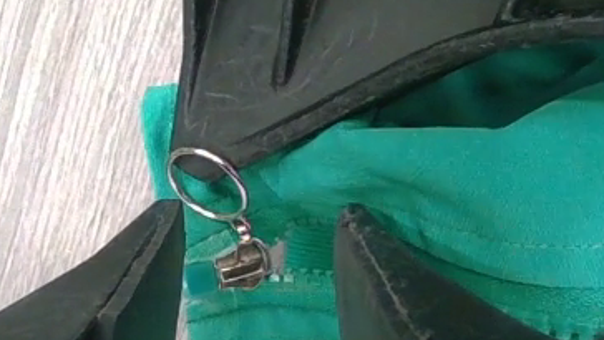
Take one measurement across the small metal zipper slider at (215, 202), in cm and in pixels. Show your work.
Real size ≈ 3.4 cm
Opposite edges: (189, 148), (256, 285)
Size in the image = √((256 − 189)² + (285 − 148)²) = 153 px
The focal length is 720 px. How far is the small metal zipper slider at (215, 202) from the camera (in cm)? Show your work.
Distance from the camera = focal length × real size / size in the image = 720 × 3.4 / 153 = 16.0 cm
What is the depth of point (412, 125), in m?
0.152
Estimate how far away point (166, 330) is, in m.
0.124
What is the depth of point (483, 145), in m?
0.132
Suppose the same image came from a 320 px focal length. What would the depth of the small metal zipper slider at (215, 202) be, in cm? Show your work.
Distance from the camera = focal length × real size / size in the image = 320 × 3.4 / 153 = 7.1 cm
